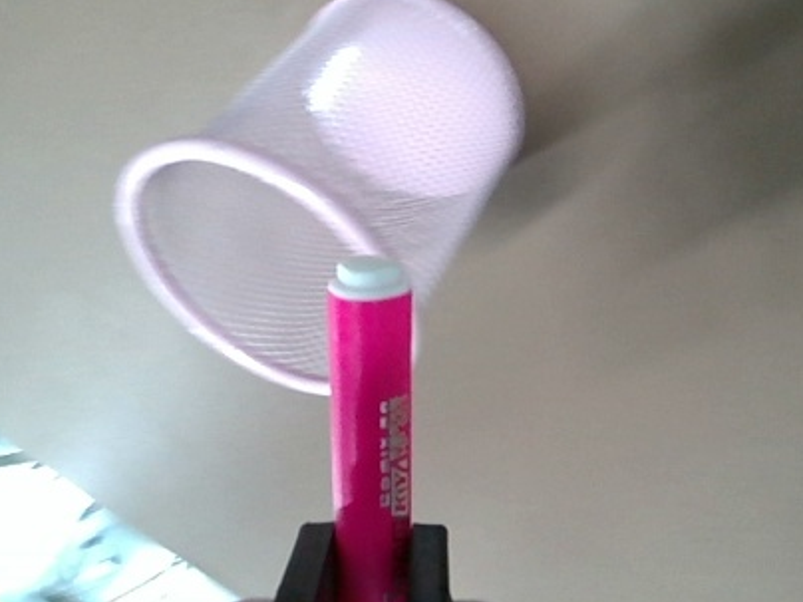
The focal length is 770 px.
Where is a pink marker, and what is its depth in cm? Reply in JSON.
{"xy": [372, 430], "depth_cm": 13.6}
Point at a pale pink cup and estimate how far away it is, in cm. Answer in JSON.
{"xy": [374, 144], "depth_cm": 22.9}
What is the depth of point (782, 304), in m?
0.264
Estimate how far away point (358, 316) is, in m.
0.130
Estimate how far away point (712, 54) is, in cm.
21.3
